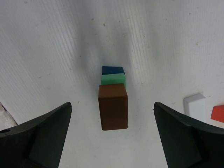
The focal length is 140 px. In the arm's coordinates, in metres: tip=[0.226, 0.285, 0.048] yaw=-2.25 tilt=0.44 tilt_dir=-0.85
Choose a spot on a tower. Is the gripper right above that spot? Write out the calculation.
Tower: at (112, 105)
Going straight down, the gripper lands at: (113, 102)
Gap right in the picture ≈ -0.001 m
Gap up in the picture ≈ 0.004 m
Picture right, in the arm's axes = (cos(yaw), sin(yaw)) = (cos(-2.25), sin(-2.25)) = (-0.628, -0.778)
Picture up, in the arm's axes = (-sin(yaw), cos(yaw)) = (0.778, -0.628)
Move = gap right × picture right + gap up × picture up = -0.001 × (-0.628, -0.778) + 0.004 × (0.778, -0.628) = (0.004, -0.002) m
Target = tip + move = (0.226, 0.285) + (0.004, -0.002) = (0.230, 0.283) m
Length of the move = √(0.004² + (-0.002)²) = 0.004 m
Lined up (within 0.02 m)? 0.004 < 0.02, so yes
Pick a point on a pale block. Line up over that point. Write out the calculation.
Pale block: at (194, 105)
Going straight down, the gripper lands at: (113, 102)
Gap right in the picture ≈ 0.139 m
Gap up in the picture ≈ -0.045 m
Picture right, in the arm's axes = (cos(yaw), sin(yaw)) = (cos(-2.25), sin(-2.25)) = (-0.628, -0.778)
Picture up, in the arm's axes = (-sin(yaw), cos(yaw)) = (0.778, -0.628)
Move = gap right × picture right + gap up × picture up = 0.139 × (-0.628, -0.778) + (-0.045) × (0.778, -0.628) = (-0.122, -0.080) m
Target = tip + move = (0.226, 0.285) + (-0.122, -0.080) = (0.104, 0.205) m
Length of the move = √((-0.122)² + (-0.080)²) = 0.146 m
Already lined up (within 0.02 m)? 0.146 ≥ 0.02, so no
